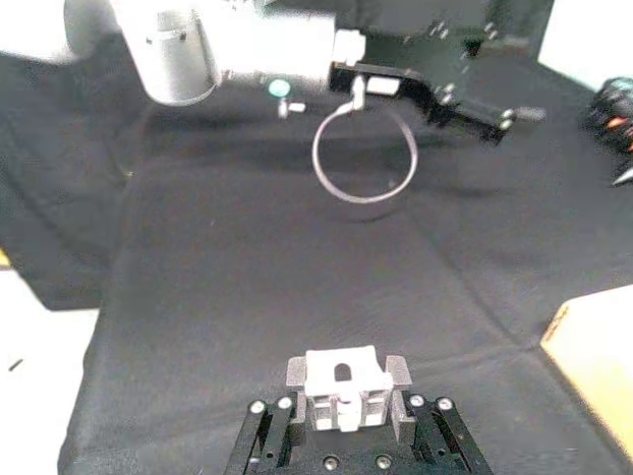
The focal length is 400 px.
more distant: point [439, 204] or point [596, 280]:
Point [439, 204]
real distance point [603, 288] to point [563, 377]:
9.1 centimeters
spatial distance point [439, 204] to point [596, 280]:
12.9 centimeters
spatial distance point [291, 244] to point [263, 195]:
6.9 centimeters
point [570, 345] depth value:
22.1 centimeters
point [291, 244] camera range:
31.0 centimeters
